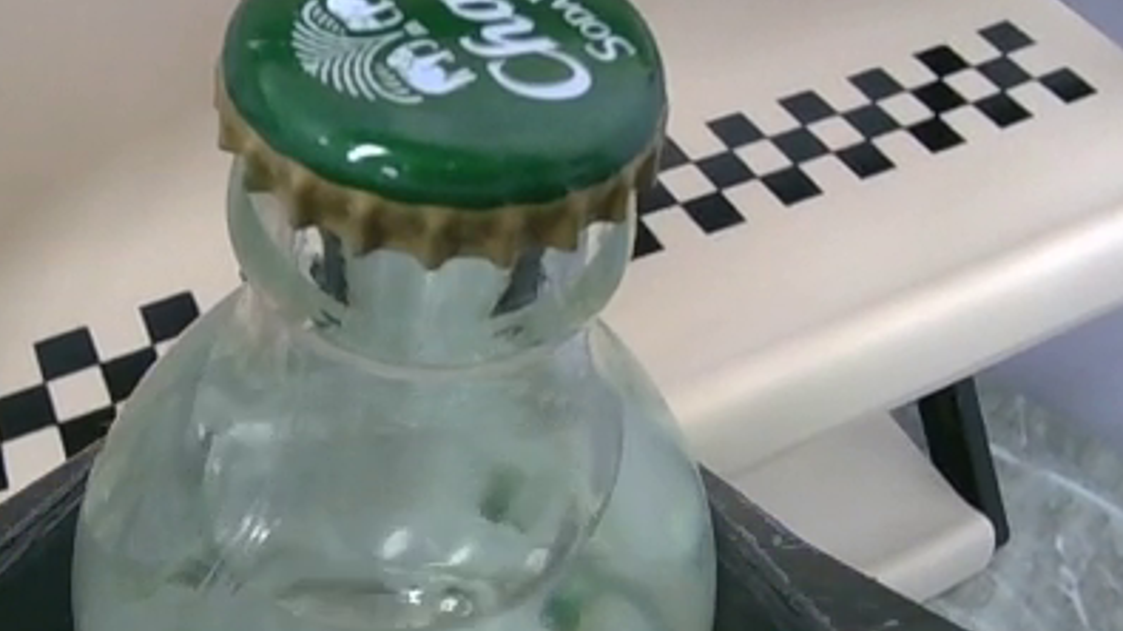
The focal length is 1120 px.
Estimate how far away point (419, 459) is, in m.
0.093
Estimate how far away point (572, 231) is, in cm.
7.9
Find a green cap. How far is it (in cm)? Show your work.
Pixel: (442, 92)
Opposite edges: (223, 96), (663, 96)
Span in pixels = 663 - 223 = 440 px
Real span ~ 3.2 cm
Depth = focal length * real span / span in pixels = 1120 * 3.2 / 440 = 8.1 cm
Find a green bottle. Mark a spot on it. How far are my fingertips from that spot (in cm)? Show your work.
Where the fingertips would meet: pixel (404, 472), depth ~ 14.9 cm
Green bottle: pixel (390, 567), depth ~ 9.4 cm
Ahead = object depth - fingertip depth = 9.4 - 14.9 = -5.5 cm
Right of the fingertips ~ 0.1 cm
Down from the fingertips ~ 0.1 cm
Total distance = sqrt(ahead**2 + right**2 + down**2) = sqrt((-5.5)**2 + 0.1**2 + 0.1**2) = 5.5 cm
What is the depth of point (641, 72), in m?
0.081
